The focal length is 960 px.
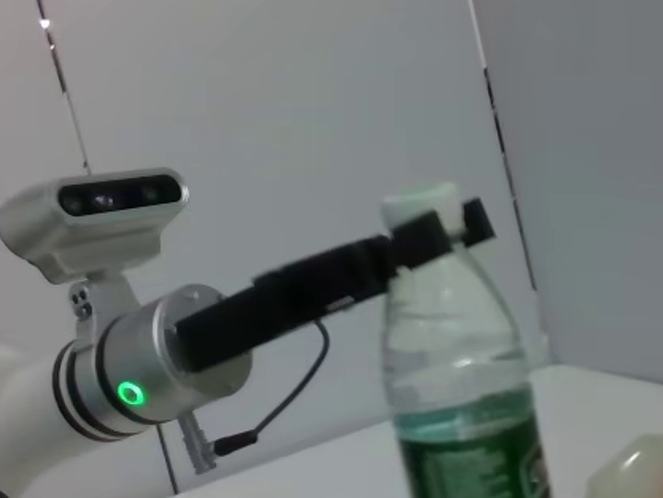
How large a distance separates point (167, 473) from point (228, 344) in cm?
48.4

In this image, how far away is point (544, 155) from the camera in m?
0.923

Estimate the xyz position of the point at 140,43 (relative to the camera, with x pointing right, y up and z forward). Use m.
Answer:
(-0.167, 0.181, 0.870)

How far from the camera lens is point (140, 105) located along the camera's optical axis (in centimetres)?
87.2

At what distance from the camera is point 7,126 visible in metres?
0.838

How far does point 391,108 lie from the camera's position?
945 millimetres

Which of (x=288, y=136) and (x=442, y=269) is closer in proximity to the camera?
(x=442, y=269)

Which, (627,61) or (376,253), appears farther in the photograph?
(627,61)

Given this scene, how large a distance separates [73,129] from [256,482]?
1.132ft

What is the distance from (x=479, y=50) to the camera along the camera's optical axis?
972 millimetres

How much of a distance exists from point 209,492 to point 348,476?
0.135 m

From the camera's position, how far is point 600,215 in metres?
0.867

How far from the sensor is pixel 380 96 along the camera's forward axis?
94.1 centimetres

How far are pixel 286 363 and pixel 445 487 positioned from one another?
0.521m

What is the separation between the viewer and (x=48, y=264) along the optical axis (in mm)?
511

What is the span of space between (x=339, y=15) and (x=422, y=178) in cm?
17.7

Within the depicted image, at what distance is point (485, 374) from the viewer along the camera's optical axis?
407mm

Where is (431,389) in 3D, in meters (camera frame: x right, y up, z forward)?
(0.043, -0.060, 0.410)

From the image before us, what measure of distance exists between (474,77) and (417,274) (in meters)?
0.597

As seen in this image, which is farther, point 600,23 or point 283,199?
point 283,199

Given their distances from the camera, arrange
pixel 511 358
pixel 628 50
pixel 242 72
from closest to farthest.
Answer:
pixel 511 358
pixel 628 50
pixel 242 72

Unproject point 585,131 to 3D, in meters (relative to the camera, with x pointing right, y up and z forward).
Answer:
(0.229, 0.106, 0.856)

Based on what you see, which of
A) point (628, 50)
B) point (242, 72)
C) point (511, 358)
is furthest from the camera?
point (242, 72)
